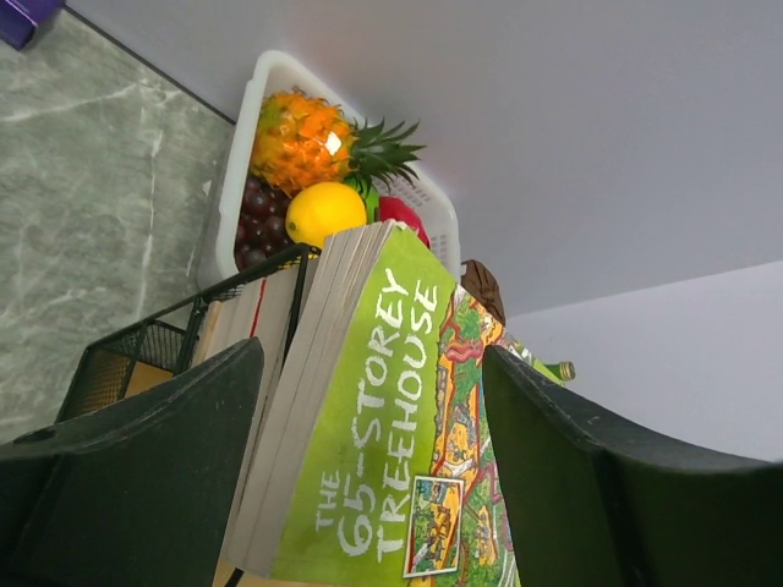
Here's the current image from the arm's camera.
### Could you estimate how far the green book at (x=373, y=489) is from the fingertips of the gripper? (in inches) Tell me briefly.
The straight-line distance between the gripper tips and the green book at (x=373, y=489) is 2.4 in.

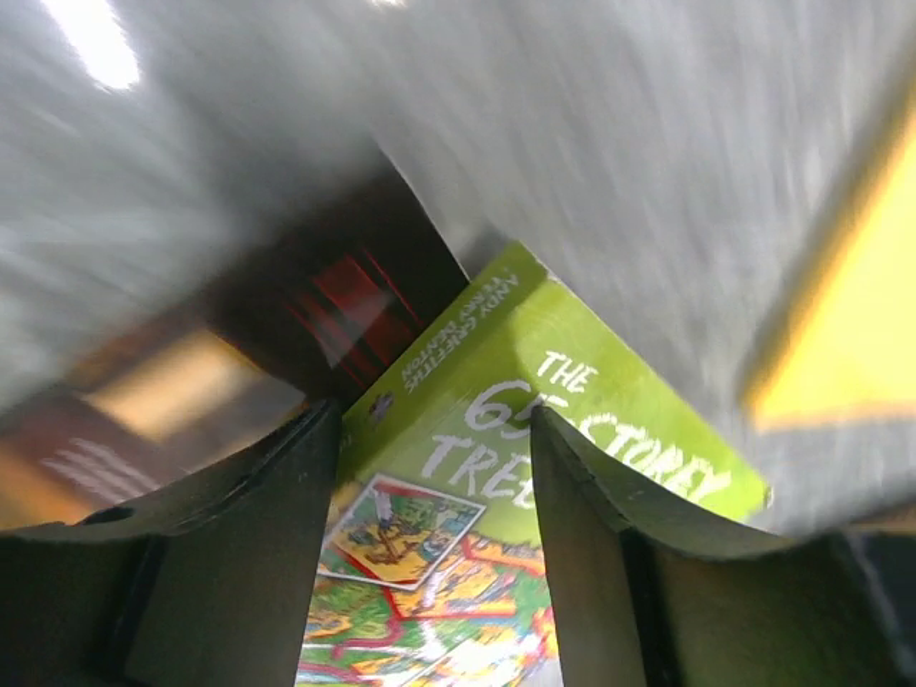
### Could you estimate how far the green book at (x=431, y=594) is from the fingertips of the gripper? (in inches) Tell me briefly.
The straight-line distance between the gripper tips and the green book at (x=431, y=594) is 2.3 in.

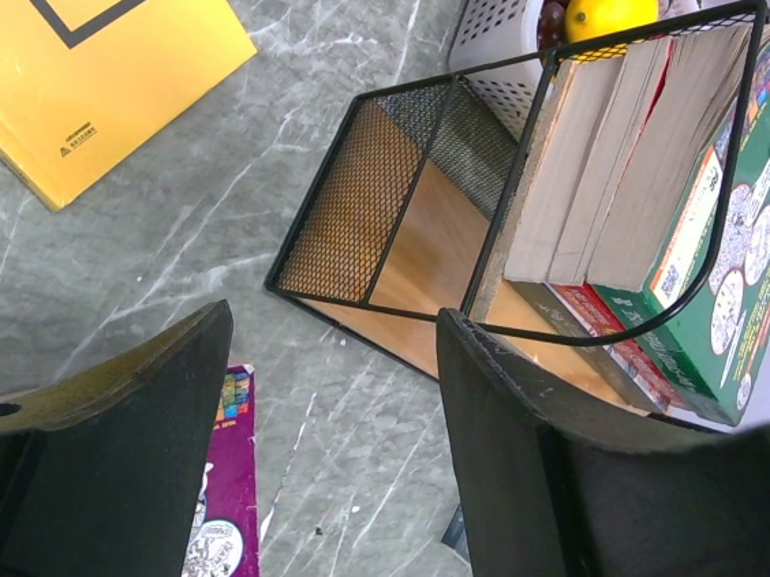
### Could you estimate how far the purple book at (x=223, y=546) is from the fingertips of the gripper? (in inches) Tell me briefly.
The straight-line distance between the gripper tips and the purple book at (x=223, y=546) is 9.5 in.

